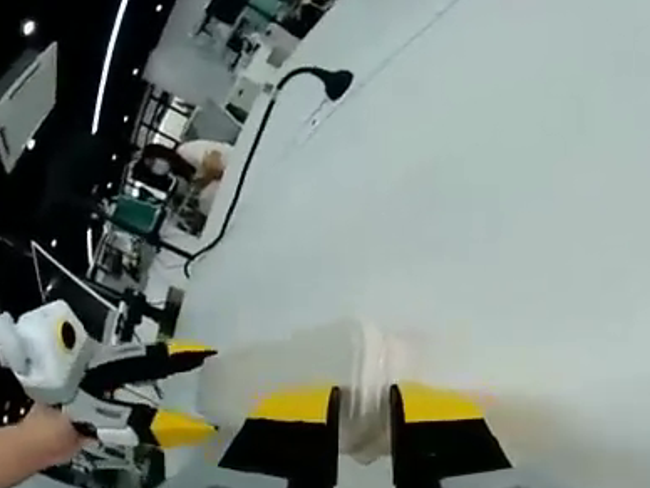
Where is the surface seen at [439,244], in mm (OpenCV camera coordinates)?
(54, 0, 161)

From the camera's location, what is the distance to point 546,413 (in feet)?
0.288

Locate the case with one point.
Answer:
(288, 364)

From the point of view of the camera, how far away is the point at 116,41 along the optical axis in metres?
3.987

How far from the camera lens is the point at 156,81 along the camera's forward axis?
5318 mm

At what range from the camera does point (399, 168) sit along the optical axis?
215 mm

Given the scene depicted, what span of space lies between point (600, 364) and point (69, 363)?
0.327 m

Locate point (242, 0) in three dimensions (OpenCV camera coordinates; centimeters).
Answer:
(-103.7, -280.1, 335.7)

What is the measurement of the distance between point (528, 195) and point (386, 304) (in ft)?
0.288

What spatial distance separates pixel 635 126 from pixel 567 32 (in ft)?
0.260

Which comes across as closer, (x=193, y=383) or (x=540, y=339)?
(x=540, y=339)

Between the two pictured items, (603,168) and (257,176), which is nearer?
(603,168)

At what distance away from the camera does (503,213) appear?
0.135 meters

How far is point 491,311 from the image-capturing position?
0.404 feet

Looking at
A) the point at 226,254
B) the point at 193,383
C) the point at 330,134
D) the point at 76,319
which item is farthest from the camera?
the point at 226,254

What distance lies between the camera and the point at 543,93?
0.134 m

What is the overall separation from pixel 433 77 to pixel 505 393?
0.685 feet

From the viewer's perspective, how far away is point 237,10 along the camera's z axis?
3438 mm
